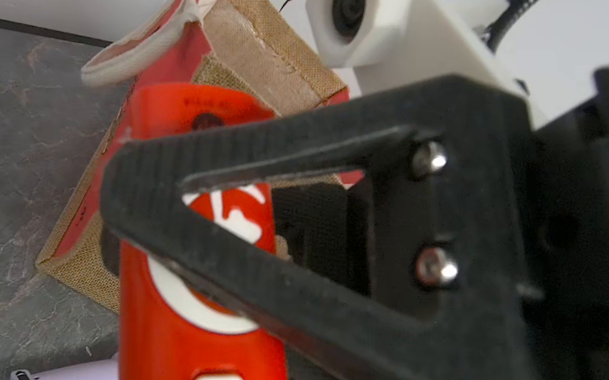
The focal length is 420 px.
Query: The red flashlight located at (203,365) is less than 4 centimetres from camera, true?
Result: nope
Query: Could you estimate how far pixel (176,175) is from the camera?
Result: Around 7.9 centimetres.
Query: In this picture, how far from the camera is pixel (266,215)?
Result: The depth is 9.4 centimetres.
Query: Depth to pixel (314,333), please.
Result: About 7.3 centimetres.
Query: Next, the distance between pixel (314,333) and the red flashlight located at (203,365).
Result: Just about 2.2 centimetres.
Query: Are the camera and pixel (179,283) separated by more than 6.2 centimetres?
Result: yep
